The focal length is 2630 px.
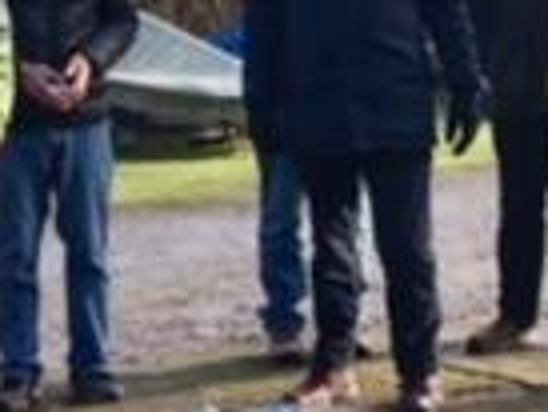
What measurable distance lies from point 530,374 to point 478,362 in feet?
1.07

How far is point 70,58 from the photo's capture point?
8.50 meters

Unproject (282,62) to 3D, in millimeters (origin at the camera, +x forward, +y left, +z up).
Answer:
(8368, -24, 454)

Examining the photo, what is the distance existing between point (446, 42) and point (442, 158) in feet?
27.0

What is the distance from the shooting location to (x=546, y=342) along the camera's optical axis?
9.74m

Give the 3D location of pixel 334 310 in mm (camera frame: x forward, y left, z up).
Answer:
(8285, -183, -322)

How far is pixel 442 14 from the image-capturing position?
832 centimetres

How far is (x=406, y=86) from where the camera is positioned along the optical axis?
8143 mm

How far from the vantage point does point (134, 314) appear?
11.0 metres

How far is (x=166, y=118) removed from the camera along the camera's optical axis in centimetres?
1726

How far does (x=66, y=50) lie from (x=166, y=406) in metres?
1.21

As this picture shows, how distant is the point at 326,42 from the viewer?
26.8 feet

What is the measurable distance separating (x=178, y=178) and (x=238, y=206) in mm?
1374

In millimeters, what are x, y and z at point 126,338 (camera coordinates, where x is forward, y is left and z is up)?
(10321, 576, -517)

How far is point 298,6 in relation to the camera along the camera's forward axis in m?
8.29

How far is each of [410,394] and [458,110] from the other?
907mm

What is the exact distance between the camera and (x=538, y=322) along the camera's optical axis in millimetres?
10095
